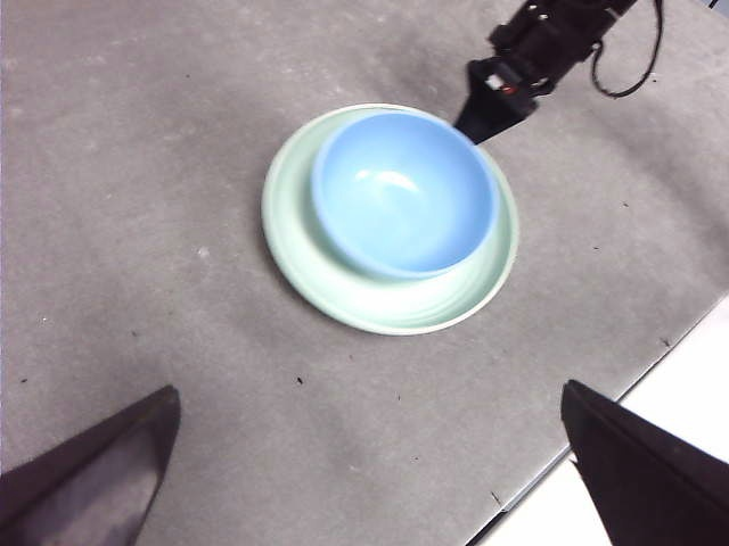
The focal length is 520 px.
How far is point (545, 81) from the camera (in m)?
0.436
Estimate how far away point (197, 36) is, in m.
0.572
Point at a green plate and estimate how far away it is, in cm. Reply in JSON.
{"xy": [383, 306], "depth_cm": 40.1}
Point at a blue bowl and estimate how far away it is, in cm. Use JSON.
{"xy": [406, 190], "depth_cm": 46.6}
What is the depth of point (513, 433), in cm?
38.3
